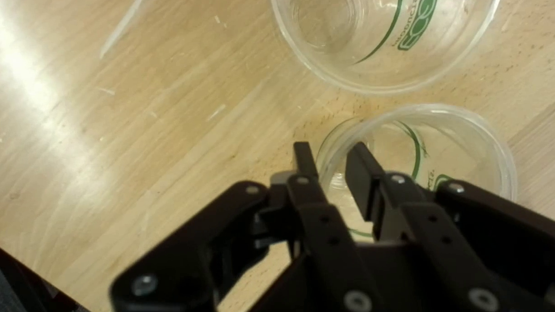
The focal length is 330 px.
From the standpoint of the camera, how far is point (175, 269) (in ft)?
0.275

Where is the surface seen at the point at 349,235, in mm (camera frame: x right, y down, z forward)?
(19, 21, 90)

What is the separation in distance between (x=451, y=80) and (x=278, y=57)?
133mm

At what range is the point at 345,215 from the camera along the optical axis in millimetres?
270

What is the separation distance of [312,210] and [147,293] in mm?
49

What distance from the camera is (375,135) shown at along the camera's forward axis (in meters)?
0.254

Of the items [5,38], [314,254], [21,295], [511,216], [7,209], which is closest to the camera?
[314,254]

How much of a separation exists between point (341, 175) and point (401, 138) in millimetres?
55

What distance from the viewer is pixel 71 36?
221 millimetres

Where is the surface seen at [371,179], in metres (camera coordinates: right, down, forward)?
(0.038, 0.009, 0.135)

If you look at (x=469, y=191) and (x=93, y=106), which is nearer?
(x=469, y=191)

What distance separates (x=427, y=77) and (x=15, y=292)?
970mm

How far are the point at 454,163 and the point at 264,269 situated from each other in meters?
0.177

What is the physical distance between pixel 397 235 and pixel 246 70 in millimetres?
169

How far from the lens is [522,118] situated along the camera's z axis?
0.879 feet

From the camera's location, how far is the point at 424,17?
0.240m

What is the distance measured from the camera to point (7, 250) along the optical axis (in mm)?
255

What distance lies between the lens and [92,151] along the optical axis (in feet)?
0.792

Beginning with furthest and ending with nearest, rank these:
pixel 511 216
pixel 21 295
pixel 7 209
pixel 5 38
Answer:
1. pixel 21 295
2. pixel 7 209
3. pixel 5 38
4. pixel 511 216

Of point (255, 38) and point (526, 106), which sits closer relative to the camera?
point (255, 38)

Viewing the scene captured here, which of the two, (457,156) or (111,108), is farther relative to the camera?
(457,156)

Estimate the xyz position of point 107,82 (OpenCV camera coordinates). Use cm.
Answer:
(-11.7, -5.1, 23.0)

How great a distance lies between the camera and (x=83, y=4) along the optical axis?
217mm
